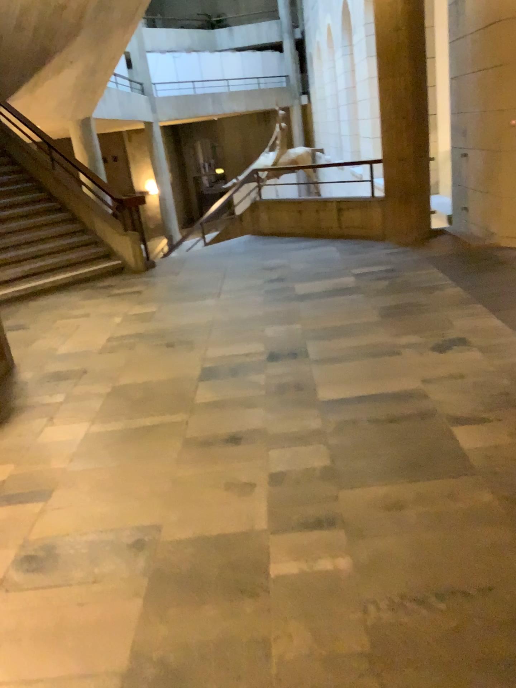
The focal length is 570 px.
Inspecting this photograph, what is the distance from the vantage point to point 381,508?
2.32 m

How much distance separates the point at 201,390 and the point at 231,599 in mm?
1816

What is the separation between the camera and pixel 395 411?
10.0ft

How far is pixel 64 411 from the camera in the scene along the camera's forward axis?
3682 mm

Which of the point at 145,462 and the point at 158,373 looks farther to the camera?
the point at 158,373

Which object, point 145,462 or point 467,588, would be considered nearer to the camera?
point 467,588

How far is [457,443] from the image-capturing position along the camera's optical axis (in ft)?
8.77

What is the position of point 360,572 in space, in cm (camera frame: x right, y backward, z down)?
(36, -201, 83)

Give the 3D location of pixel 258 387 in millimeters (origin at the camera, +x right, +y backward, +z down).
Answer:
(8, -3598, 317)

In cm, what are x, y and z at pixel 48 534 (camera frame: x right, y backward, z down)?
(-90, -247, 85)

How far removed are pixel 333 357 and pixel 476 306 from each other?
1.30m

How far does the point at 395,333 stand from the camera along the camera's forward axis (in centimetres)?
409

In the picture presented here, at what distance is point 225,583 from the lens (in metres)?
2.06

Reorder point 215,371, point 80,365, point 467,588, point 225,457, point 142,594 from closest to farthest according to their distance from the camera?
point 467,588, point 142,594, point 225,457, point 215,371, point 80,365

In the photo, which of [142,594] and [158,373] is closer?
[142,594]

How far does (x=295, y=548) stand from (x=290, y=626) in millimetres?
359

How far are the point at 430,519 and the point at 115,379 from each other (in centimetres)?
254

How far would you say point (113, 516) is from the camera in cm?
253

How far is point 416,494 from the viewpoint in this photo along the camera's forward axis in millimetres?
2365

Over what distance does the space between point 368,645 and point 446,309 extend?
3101 mm

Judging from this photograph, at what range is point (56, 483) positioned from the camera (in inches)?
113

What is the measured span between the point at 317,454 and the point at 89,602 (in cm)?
120

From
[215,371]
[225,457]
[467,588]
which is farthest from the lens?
[215,371]
